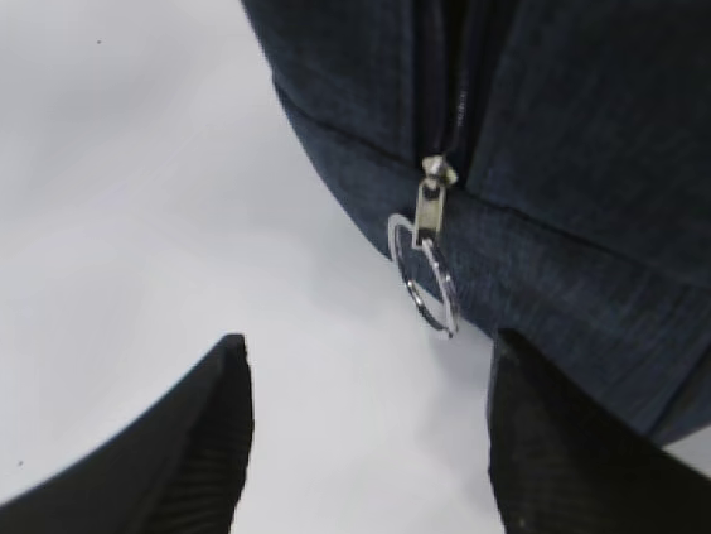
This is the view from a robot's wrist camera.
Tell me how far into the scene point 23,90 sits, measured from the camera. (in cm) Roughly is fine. 27
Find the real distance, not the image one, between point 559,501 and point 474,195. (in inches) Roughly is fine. 2
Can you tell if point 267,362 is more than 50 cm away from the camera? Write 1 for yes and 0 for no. 0
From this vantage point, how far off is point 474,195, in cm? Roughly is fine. 11
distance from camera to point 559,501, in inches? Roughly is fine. 3
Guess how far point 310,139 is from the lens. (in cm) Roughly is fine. 14
